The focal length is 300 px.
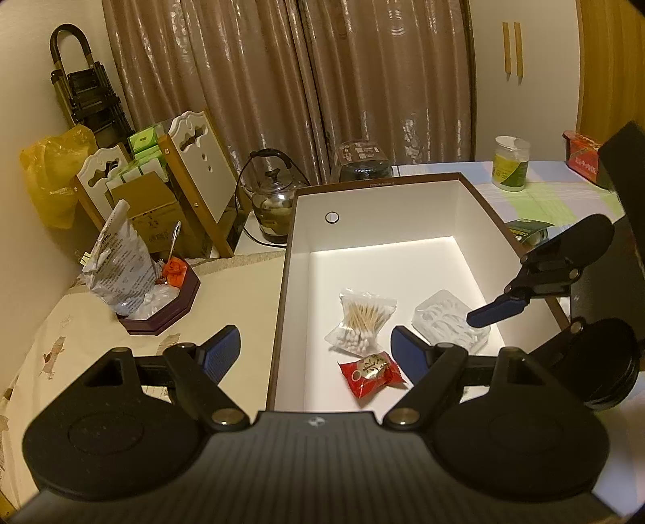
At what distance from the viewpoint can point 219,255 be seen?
106.2 centimetres

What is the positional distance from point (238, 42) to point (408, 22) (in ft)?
2.753

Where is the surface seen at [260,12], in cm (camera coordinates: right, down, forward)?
(-27.2, -118.8, 108.2)

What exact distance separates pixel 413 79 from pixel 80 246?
1.877m

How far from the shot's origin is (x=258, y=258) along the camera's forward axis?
0.981 meters

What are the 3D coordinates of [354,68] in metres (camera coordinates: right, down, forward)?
(0.188, -0.933, 1.271)

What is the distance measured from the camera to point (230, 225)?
1.130m

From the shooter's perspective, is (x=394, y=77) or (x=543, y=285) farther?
(x=394, y=77)

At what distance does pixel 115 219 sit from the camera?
0.770 meters

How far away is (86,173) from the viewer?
90.8cm

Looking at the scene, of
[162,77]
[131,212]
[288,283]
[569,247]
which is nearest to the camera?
[569,247]

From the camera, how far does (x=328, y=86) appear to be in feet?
4.386

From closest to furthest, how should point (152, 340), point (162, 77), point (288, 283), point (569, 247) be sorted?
point (569, 247), point (288, 283), point (152, 340), point (162, 77)

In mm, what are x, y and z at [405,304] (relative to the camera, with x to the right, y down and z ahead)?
(119, 62, 383)

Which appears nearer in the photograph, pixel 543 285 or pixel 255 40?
pixel 543 285

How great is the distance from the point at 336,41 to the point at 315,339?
1457 mm

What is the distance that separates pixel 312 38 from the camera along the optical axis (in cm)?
116.1

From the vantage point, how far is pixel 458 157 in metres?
1.515

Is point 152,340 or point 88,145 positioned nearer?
point 152,340

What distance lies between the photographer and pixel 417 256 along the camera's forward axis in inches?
17.56

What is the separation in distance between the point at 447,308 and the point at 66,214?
1353 millimetres

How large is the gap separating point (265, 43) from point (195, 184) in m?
0.862

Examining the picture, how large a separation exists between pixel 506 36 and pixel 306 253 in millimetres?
1193
